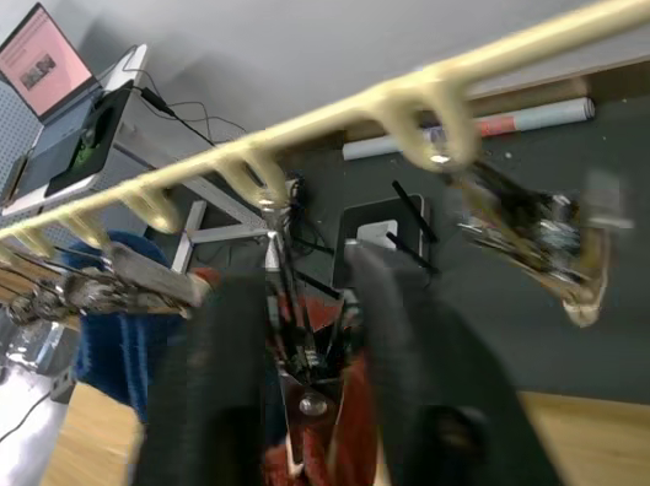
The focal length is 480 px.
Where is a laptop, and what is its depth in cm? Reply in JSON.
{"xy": [37, 60], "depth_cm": 122.3}
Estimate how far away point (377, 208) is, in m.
1.088
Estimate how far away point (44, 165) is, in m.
1.193
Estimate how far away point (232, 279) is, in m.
0.080
